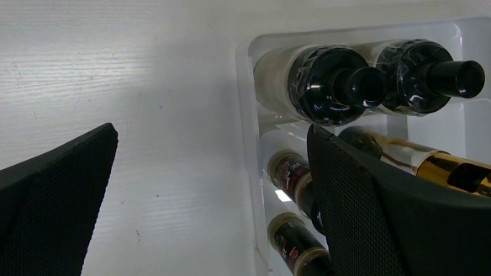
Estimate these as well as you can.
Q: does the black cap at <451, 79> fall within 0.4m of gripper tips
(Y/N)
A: Y
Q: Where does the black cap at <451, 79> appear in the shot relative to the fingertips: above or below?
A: above
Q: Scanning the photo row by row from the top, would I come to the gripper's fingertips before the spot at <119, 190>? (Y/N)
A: Y
